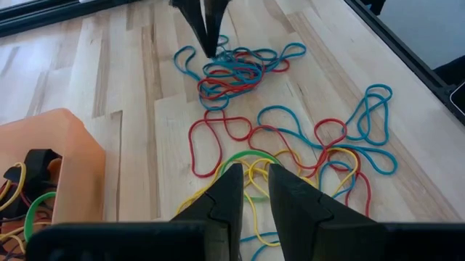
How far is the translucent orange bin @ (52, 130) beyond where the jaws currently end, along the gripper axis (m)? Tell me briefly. Approximately 0.14 metres.
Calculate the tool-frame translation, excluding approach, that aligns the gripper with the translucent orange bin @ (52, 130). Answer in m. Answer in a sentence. To line the gripper up with the translucent orange bin @ (52, 130) in its own frame, it should move 0.20 metres left and 0.03 metres down.
